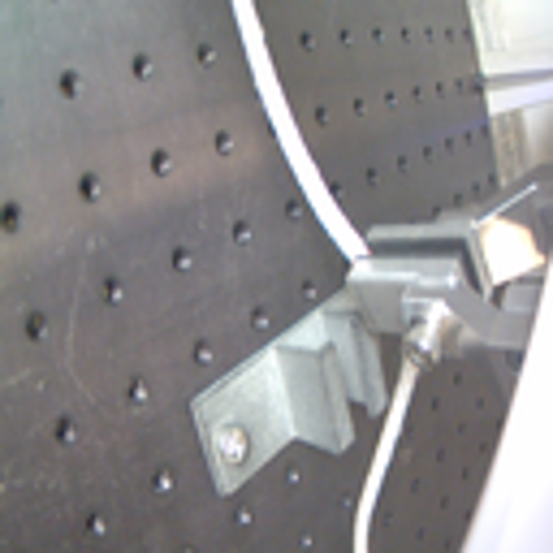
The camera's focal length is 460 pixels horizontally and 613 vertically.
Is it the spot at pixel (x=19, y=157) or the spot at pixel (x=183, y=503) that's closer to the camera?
The spot at pixel (x=19, y=157), it seems.
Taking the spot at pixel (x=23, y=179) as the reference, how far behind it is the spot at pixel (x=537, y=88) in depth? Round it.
26 cm farther.
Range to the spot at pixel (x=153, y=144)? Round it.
Estimated at 14 cm.
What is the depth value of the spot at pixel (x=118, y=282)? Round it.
Depth: 14 cm.
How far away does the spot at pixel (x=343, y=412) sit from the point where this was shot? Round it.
Around 16 cm.
